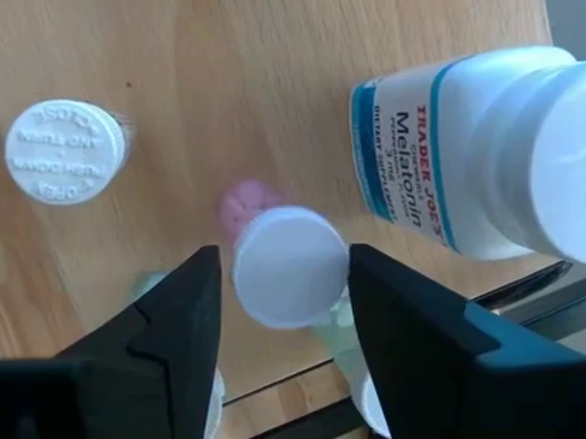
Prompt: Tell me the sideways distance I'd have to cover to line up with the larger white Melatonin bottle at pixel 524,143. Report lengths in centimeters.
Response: 3.9 to the right

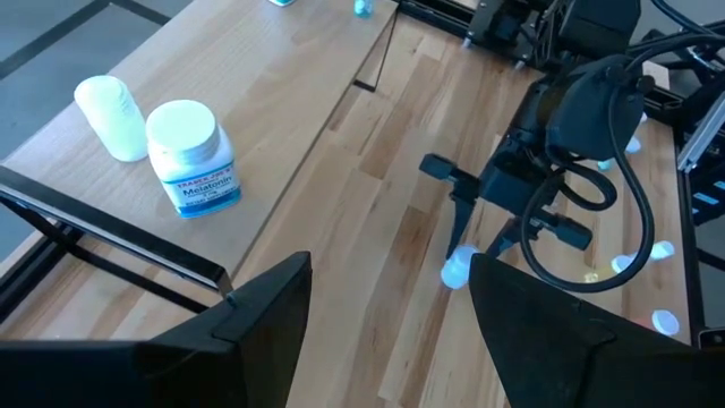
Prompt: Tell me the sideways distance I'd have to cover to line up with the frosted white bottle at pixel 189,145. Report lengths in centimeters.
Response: 11.4 to the left

